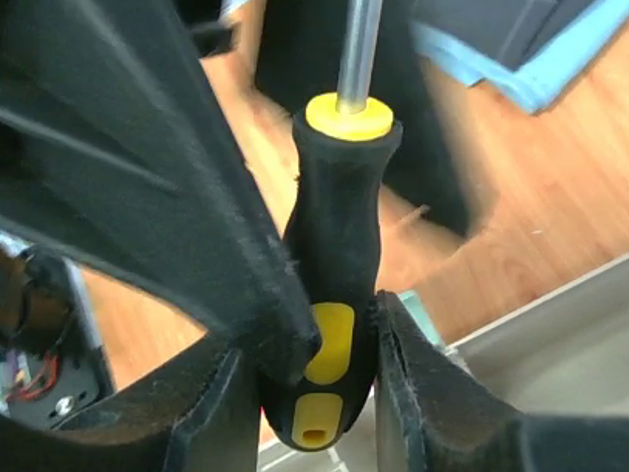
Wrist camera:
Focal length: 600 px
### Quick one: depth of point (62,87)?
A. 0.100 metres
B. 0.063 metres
A. 0.100 metres

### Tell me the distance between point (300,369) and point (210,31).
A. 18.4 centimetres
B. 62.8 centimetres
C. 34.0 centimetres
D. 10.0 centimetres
D. 10.0 centimetres

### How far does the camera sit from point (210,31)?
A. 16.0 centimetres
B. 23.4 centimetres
A. 16.0 centimetres

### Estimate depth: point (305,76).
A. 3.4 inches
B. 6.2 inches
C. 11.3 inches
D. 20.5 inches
B. 6.2 inches

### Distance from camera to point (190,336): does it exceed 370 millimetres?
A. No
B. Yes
B. Yes

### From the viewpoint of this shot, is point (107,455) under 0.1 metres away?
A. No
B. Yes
B. Yes

